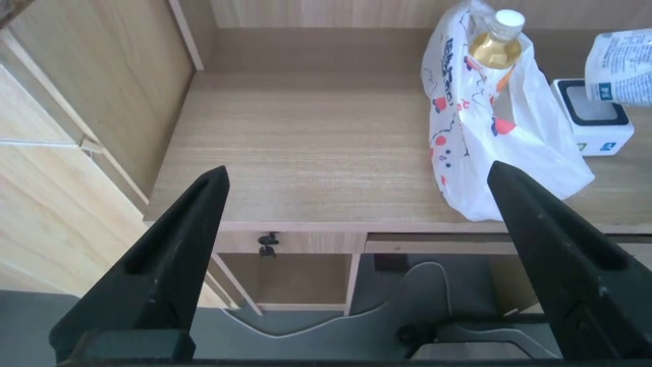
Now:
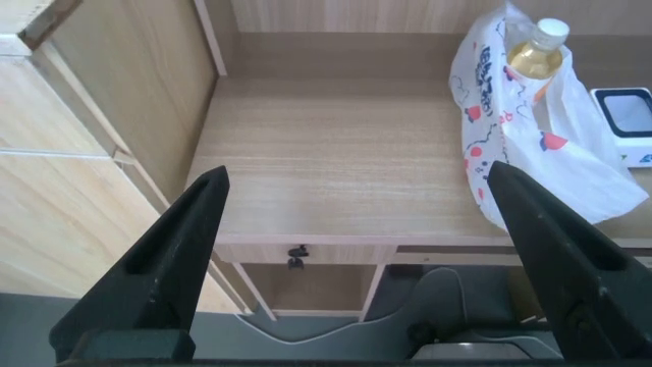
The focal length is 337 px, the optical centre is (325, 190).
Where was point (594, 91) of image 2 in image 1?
[556, 81]
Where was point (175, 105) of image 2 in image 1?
[148, 97]
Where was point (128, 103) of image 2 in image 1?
[96, 93]
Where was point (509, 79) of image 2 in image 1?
[469, 68]
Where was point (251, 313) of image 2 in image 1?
[237, 307]
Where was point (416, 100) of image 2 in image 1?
[388, 93]
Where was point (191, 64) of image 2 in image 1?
[165, 58]
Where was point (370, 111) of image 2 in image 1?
[342, 103]
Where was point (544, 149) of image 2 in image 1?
[495, 134]
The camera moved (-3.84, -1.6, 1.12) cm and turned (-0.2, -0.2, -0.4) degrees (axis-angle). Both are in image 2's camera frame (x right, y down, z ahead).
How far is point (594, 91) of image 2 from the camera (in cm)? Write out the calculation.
Same point in image 1: (556, 81)
Lens distortion: small
Without the rotation = (556, 81) rotated by (0.2, 0.2, 0.4) degrees = (559, 81)
Shift in x = 559 - 594 = -35 px
Pixels from centre = 559 - 325 = 234 px
Depth = (focal length * move right - pixels from centre * move ahead) / shift = (337 * (-3.84) - 234 * 1.12) / (-35) = (-1294.08 - 262.08) / (-35) = -1556.16 / (-35) = 44.5 cm
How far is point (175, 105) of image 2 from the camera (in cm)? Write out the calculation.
Same point in image 1: (148, 97)
Lens distortion: small
Without the rotation = (148, 97) rotated by (0.2, 0.2, 0.4) degrees = (150, 95)
Shift in x = 150 - 175 = -25 px
Pixels from centre = 150 - 325 = -175 px
Depth = (focal length * move right - pixels from centre * move ahead) / shift = (337 * (-3.84) - (-175) * 1.12) / (-25) = (-1294.08 - (-196)) / (-25) = -1098.08 / (-25) = 43.9 cm
